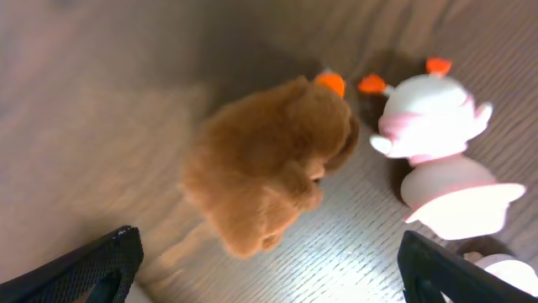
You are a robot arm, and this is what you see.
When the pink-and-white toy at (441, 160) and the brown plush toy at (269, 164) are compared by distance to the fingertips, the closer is the brown plush toy.
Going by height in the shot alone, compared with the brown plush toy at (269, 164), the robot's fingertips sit lower.
